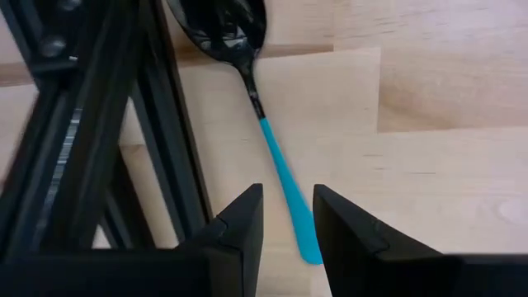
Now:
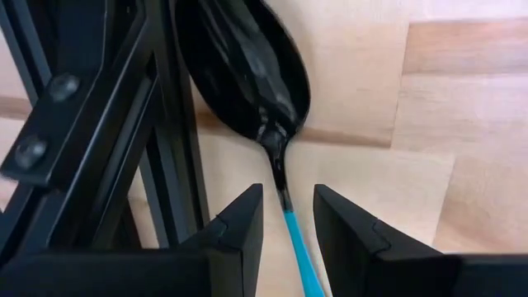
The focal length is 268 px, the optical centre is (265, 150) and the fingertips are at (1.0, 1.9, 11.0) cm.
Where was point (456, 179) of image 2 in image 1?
[385, 68]
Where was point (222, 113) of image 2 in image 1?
[197, 40]
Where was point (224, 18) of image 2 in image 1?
out of view
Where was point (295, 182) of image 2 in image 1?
[265, 94]
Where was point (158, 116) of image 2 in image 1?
[146, 52]
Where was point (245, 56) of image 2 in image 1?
out of view
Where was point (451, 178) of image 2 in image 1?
[381, 68]
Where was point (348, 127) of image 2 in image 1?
[299, 38]
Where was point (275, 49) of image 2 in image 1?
out of view
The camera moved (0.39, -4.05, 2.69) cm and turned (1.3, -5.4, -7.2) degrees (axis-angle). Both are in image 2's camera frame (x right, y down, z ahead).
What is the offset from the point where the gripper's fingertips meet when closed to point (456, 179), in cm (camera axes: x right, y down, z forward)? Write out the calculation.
In image 1: (385, 68)
Lens distortion: small
Corrected for the turn = (385, 68) rotated by (-1.3, 5.4, 7.2) degrees = (425, 89)
Shift in y = 89 − 179 = -90 px
Pixels from centre = 89 − 150 = -61 px
Depth = (focal length × move down − pixels from centre × move ahead) / shift = (268 × (-4.05) − (-61) × 2.69) / (-90) = (-1085.4 − (-164.09)) / (-90) = -921.31 / (-90) = 10.2 cm
Right of the camera = (x − centre x) × depth / focal length = (456 − 265) × 10.2 / 268 = 7.3 cm
Down from the camera = (y − centre y) × depth / focal length = (179 − 150) × 10.2 / 268 = 1.1 cm
Offset = (right, down, depth) − fingertips = (7.3, 1.1, 10.2) − (1.0, 1.9, 11.0) = (6.3, -0.8, -0.8) cm
Between the fingers? no
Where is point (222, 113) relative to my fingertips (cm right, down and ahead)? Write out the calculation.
In image 1: (197, 40)
Lens distortion: small
Corrected for the turn = (197, 40) rotated by (-1.3, 5.4, 7.2) degrees = (237, 43)
Shift in y = 43 − 113 = -70 px
Pixels from centre = 43 − 150 = -107 px
Depth = (focal length × move down − pixels from centre × move ahead) / shift = (268 × (-4.05) − (-107) × 2.69) / (-70) = (-1085.4 − (-287.83)) / (-70) = -797.57 / (-70) = 11.4 cm
Right of the camera = (x − centre x) × depth / focal length = (222 − 265) × 11.4 / 268 = -1.8 cm
Down from the camera = (y − centre y) × depth / focal length = (113 − 150) × 11.4 / 268 = -1.6 cm
Offset = (right, down, depth) − fingertips = (-1.8, -1.6, 11.4) − (1.0, 1.9, 11.0) = (-2.8, -3.5, 0.4) cm
Between the fingers? no
